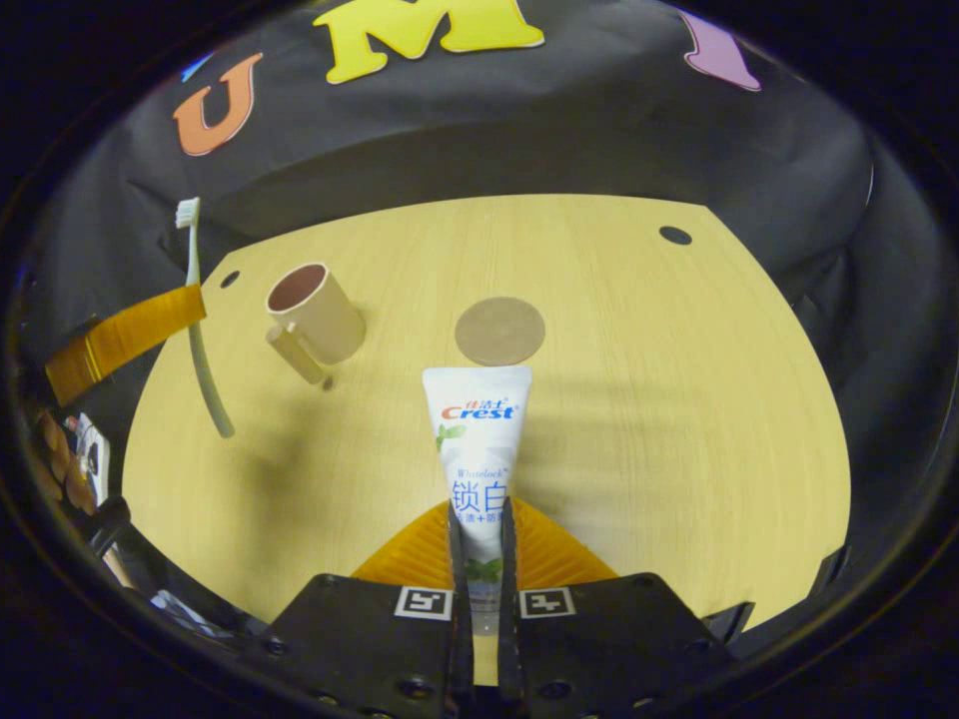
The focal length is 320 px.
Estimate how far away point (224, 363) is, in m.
0.351
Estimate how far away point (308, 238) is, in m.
0.526
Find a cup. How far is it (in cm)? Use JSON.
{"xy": [313, 311], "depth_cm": 25.0}
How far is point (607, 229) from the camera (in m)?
0.390
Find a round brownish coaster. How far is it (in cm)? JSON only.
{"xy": [499, 333], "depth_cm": 30.3}
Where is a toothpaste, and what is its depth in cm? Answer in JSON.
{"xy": [478, 395], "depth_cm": 13.9}
